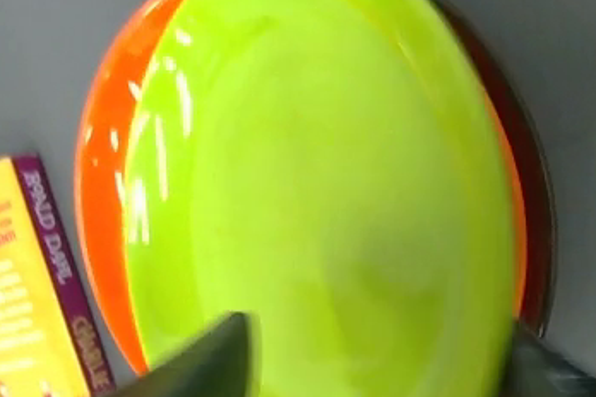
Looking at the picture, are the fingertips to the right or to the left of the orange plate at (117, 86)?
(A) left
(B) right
B
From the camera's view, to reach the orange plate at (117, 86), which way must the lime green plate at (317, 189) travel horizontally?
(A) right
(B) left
B
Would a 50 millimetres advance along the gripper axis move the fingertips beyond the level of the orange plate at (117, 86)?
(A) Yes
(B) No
B
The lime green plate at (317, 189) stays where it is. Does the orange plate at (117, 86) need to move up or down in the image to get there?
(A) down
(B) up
A
